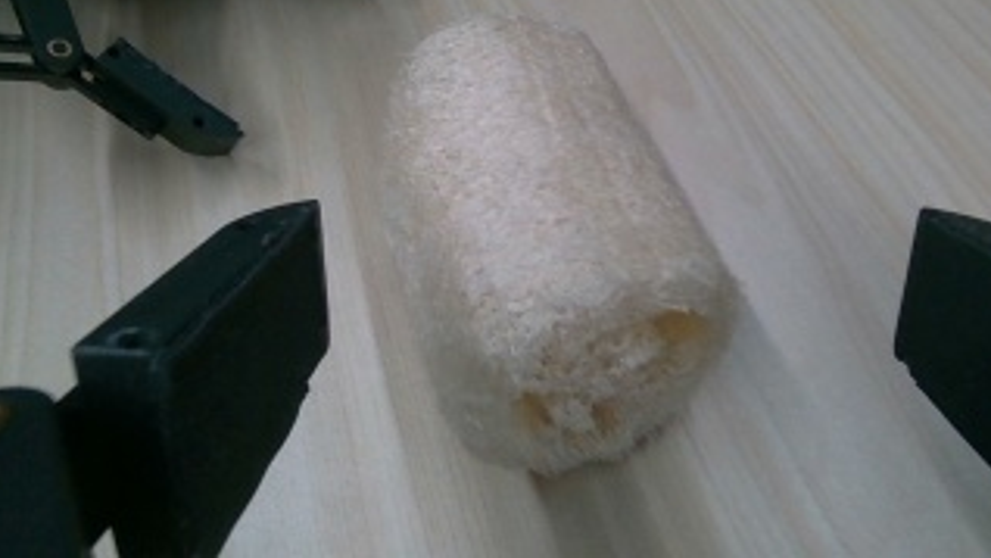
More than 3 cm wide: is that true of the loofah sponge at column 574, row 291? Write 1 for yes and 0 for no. 1
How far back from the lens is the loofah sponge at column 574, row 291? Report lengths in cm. 11.3
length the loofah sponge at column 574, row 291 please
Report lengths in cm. 9.8
